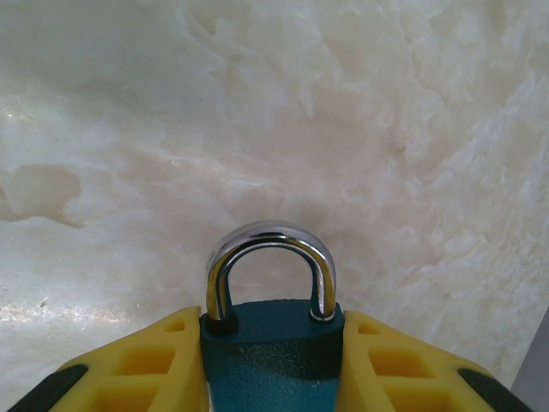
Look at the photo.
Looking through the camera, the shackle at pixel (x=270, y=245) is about 7.7 cm away.
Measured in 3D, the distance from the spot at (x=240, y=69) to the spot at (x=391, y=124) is 11.5 cm.
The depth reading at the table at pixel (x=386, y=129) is 22.8 cm.
